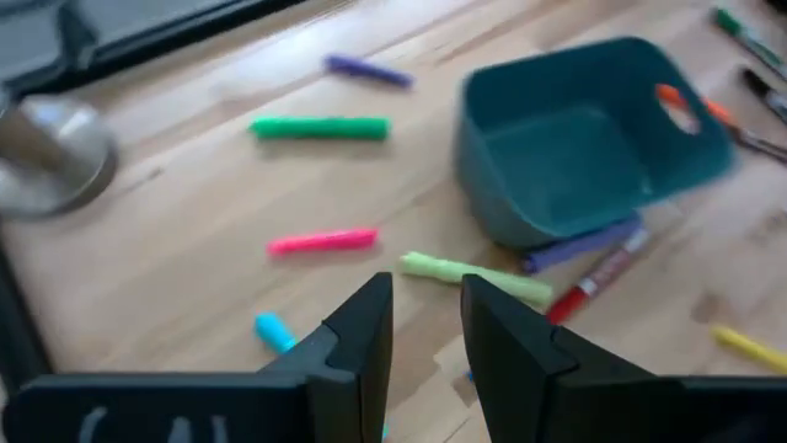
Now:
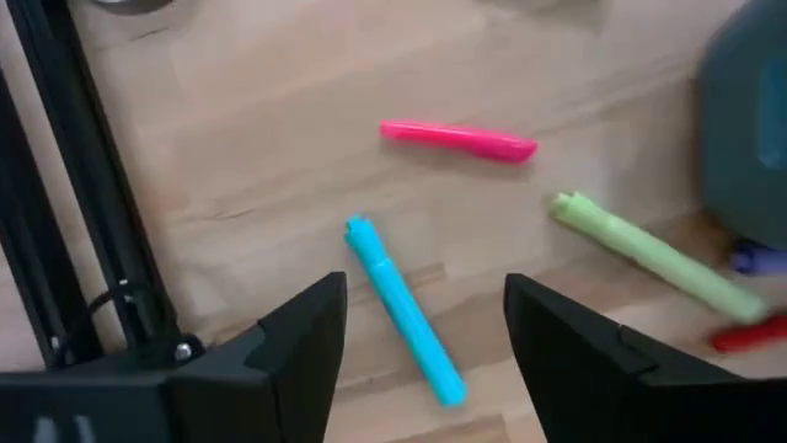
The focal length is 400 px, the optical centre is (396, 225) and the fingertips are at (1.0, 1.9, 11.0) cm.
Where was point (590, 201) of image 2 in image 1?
[423, 255]
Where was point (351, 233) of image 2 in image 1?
[260, 324]
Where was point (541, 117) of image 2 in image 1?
[374, 214]
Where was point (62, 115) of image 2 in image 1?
out of view
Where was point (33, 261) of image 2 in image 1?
out of view
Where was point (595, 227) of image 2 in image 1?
[433, 270]
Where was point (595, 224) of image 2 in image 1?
[432, 268]
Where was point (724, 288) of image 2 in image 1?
[527, 285]
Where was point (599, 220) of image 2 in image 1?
[433, 265]
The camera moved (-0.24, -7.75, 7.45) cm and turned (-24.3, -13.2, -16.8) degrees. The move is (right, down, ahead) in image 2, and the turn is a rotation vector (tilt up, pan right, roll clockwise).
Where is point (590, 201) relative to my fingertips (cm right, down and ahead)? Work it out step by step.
Match in image 1: (423, 255)
Lens distortion: small
Without the rotation = (423, 255) rotated by (24.3, 13.2, 16.8) degrees = (539, 101)
Disparity in y = 101 − 201 = -100 px
Pixels from centre = 101 − 225 = -124 px
Depth = (focal length × move down − pixels from centre × move ahead) / disparity = (400 × (-7.75) − (-124) × 7.45) / (-100) = (-3100 − (-923.8)) / (-100) = -2176.2 / (-100) = 21.8 cm
Right of the camera = (x − centre x) × depth / focal length = (590 − 396) × 21.8 / 400 = 10.6 cm
Down from the camera = (y − centre y) × depth / focal length = (201 − 225) × 21.8 / 400 = -1.3 cm
From the fingertips = (right, down, depth) − fingertips = (10.6, -1.3, 21.8) − (1.0, 1.9, 11.0) = (9.6, -3.2, 10.8) cm
Between the fingers? no
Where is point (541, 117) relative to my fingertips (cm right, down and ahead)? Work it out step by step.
Match in image 1: (374, 214)
Lens distortion: small
Without the rotation = (374, 214) rotated by (24.3, 13.2, 16.8) degrees = (502, 39)
Disparity in y = 39 − 117 = -78 px
Pixels from centre = 39 − 225 = -186 px
Depth = (focal length × move down − pixels from centre × move ahead) / disparity = (400 × (-7.75) − (-186) × 7.45) / (-78) = (-3100 − (-1385.7)) / (-78) = -1714.3 / (-78) = 22.0 cm
Right of the camera = (x − centre x) × depth / focal length = (541 − 396) × 22.0 / 400 = 8.0 cm
Down from the camera = (y − centre y) × depth / focal length = (117 − 225) × 22.0 / 400 = -5.9 cm
From the fingertips = (right, down, depth) − fingertips = (8.0, -5.9, 22.0) − (1.0, 1.9, 11.0) = (7.0, -7.8, 11.0) cm
Between the fingers? no
